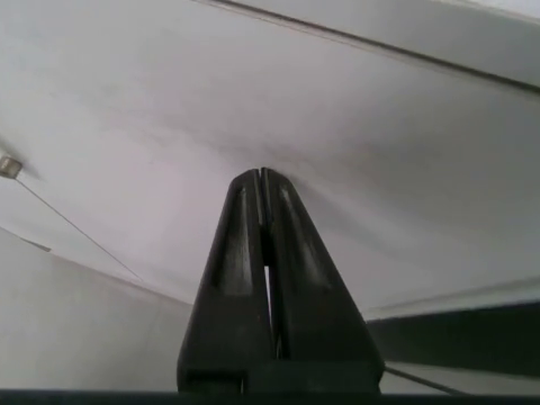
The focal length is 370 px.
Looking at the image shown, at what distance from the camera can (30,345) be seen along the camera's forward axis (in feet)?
2.701

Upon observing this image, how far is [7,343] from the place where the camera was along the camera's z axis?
817mm

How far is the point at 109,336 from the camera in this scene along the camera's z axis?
84.9 cm

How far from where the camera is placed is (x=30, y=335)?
82.8 cm

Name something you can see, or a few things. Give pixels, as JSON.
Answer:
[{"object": "white door panel", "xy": [158, 124]}]
